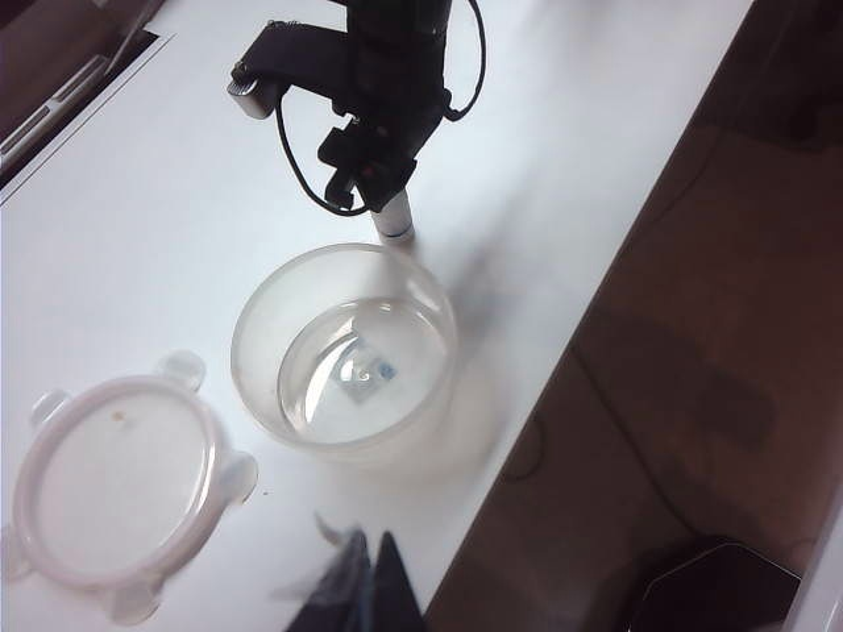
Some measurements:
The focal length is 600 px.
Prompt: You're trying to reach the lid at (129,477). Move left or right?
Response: Left

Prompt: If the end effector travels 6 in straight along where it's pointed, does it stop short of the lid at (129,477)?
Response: Yes

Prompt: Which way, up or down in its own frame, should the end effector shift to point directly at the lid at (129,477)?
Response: Down

